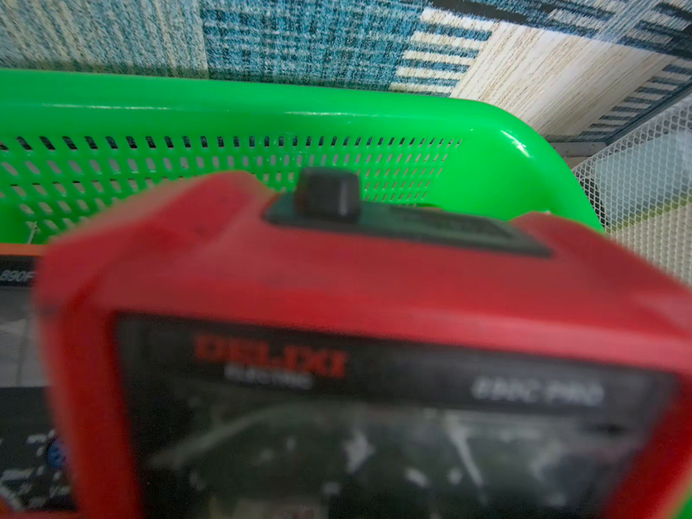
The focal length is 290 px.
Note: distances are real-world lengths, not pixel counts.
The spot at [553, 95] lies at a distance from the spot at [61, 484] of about 40 cm.
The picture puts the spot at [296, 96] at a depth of 13 cm.
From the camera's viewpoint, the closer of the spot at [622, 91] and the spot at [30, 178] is the spot at [30, 178].
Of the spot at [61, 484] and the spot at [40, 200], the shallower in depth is the spot at [61, 484].
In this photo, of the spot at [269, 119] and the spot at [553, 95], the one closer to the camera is the spot at [269, 119].
